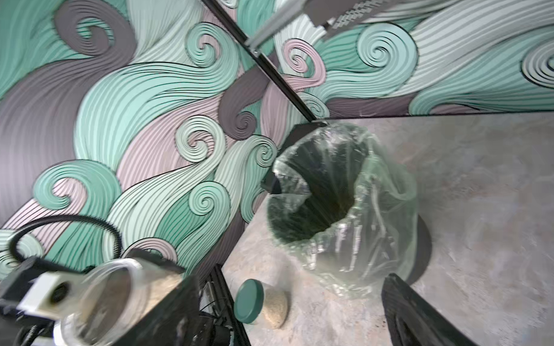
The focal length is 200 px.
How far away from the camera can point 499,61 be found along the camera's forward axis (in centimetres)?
34.0

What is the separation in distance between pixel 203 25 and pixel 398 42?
2.011ft

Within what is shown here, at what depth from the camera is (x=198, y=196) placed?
0.796 meters

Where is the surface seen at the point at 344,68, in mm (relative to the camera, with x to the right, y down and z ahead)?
(200, -288, 586)

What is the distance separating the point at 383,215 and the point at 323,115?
0.693 meters

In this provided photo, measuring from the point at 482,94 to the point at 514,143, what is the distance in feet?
0.371

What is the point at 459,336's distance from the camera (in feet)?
0.197

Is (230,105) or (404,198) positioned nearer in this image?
(404,198)

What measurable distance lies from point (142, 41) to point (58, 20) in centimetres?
17.9

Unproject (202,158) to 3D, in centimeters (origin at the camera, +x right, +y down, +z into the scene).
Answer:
(-27.6, -5.2, 77.7)

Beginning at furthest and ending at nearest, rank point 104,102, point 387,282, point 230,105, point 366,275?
point 230,105, point 104,102, point 366,275, point 387,282

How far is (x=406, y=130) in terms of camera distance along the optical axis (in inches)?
20.87

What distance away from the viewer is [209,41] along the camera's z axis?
713mm

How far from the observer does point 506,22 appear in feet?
0.977

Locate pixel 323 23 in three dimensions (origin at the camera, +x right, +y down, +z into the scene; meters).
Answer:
(0.076, -0.226, 0.322)

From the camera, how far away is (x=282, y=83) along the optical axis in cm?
83.5

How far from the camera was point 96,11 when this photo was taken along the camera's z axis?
57.5 centimetres

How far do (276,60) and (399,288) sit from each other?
2.643 feet

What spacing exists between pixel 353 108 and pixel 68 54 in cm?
84.3

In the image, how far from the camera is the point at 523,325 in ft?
0.813

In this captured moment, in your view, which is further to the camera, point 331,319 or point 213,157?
point 213,157

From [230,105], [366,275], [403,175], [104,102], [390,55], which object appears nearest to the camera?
[366,275]
